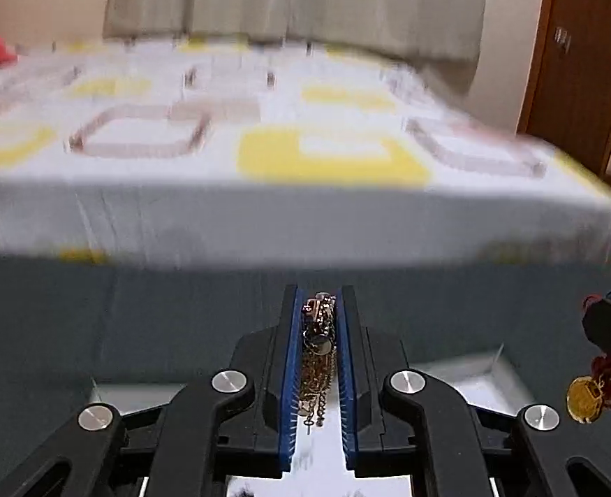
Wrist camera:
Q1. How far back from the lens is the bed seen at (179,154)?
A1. 55.5 centimeters

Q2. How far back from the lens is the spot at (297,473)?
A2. 26.9 centimeters

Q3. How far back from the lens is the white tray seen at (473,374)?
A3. 34.2 centimeters

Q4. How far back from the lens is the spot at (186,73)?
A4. 104.3 centimeters

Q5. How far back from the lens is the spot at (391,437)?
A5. 7.1 centimeters

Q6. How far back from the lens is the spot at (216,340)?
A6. 39.3 centimeters

